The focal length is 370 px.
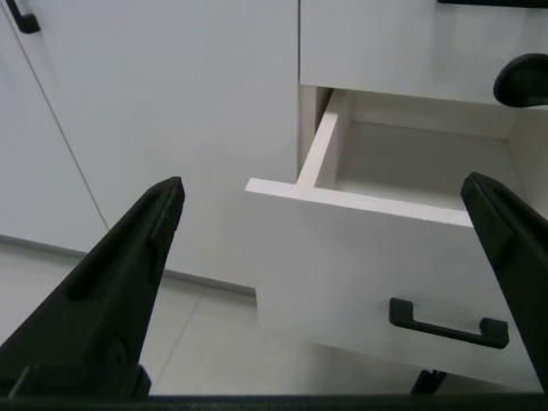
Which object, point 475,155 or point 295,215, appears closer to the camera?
point 295,215

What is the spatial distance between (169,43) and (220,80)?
0.073m

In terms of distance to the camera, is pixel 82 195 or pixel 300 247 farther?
pixel 82 195

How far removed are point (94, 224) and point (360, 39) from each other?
1.928ft

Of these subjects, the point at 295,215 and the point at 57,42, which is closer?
the point at 295,215

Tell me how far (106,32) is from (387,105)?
1.437ft

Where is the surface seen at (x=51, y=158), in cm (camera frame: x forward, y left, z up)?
(64.7, 36.8, 7.8)

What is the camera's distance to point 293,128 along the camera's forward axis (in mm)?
484

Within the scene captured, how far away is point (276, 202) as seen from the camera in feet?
0.955

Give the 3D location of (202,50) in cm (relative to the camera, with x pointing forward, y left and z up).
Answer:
(45.5, 8.4, 18.4)

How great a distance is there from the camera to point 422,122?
0.646 metres

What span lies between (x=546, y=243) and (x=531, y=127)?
1.883ft

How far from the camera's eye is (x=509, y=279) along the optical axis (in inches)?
3.94

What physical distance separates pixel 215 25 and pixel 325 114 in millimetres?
163

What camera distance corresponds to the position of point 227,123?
50.8cm

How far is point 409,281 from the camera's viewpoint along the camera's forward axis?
31.1cm

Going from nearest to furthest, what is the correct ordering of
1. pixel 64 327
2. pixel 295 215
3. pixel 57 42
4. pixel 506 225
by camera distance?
1. pixel 64 327
2. pixel 506 225
3. pixel 295 215
4. pixel 57 42

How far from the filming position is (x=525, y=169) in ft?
1.776

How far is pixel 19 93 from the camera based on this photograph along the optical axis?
0.579m

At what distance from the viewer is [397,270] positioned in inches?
12.00

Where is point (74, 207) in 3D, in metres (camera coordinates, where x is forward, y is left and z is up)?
(0.715, 0.366, -0.004)

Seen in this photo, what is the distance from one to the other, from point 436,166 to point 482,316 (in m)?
0.329

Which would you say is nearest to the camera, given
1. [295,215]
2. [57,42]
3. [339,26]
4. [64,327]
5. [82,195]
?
[64,327]
